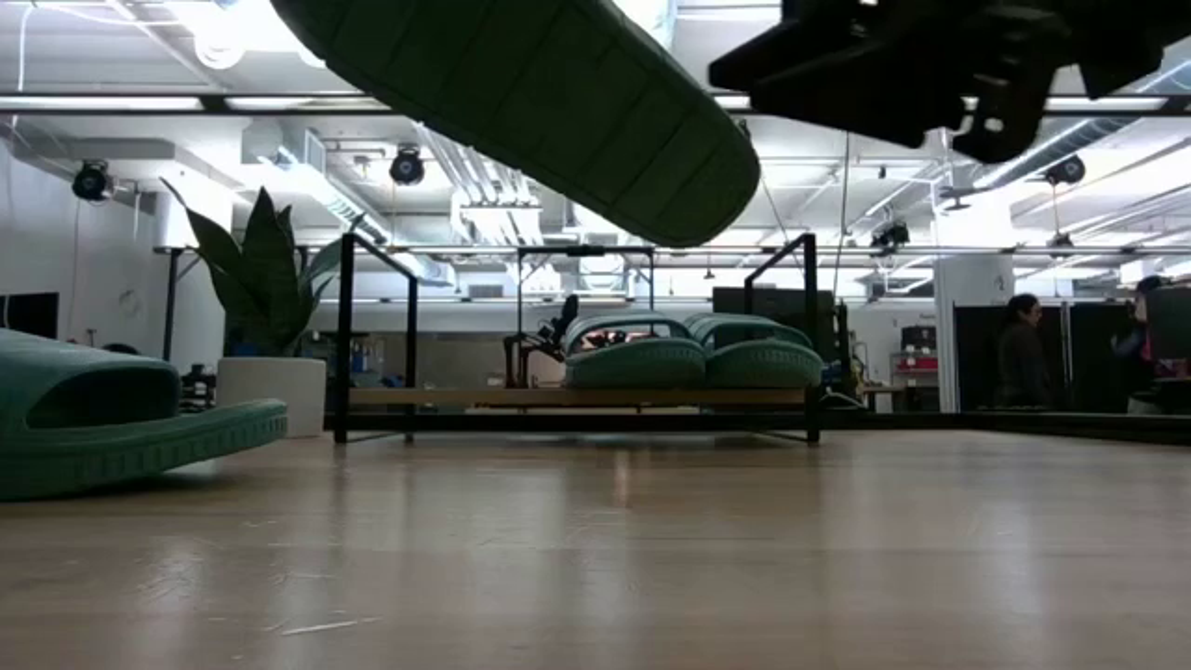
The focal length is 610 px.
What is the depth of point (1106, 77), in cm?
31.6
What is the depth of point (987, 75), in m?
0.241
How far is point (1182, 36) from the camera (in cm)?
32.0
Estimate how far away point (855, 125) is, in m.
0.279
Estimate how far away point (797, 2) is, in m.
0.323
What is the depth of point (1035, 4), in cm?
21.5
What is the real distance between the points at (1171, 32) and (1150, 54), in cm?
4.4
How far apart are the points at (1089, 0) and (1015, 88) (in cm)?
11.5
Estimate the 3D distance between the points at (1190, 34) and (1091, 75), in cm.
5.2
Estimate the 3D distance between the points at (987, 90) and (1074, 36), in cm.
10.2
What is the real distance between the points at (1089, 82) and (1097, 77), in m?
0.005
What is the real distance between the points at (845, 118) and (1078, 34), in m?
0.127
